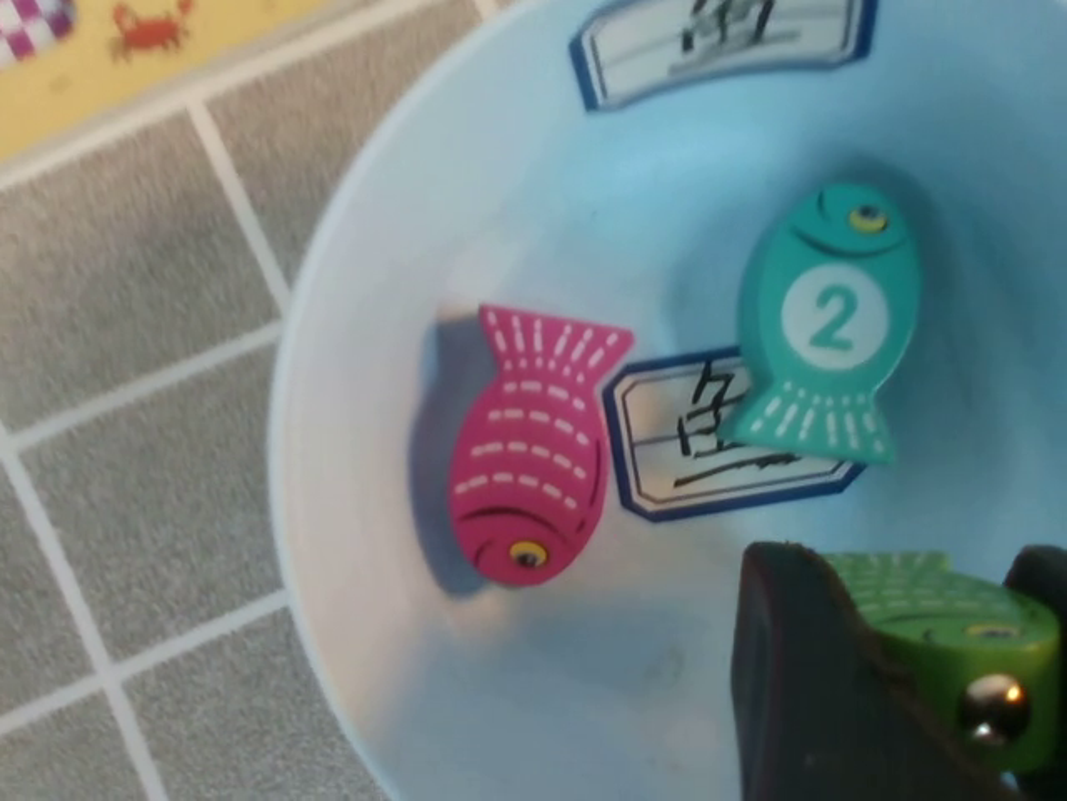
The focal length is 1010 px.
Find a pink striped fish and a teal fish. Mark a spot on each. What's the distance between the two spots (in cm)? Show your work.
Pink striped fish: at (530, 459), depth ≈ 14.2 cm
Teal fish: at (827, 312), depth ≈ 14.4 cm
Difference across the image ≈ 4.7 cm
Depth difference = 14.4 − 14.2 = 0.2 cm
Straight-line distance = √(difference across the image² + depth difference²) = √(4.7² + 0.2²) = 4.7 cm
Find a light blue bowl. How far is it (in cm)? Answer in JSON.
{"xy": [576, 688], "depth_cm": 15.0}
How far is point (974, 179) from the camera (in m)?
0.14
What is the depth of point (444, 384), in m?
0.15
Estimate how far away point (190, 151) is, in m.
0.16
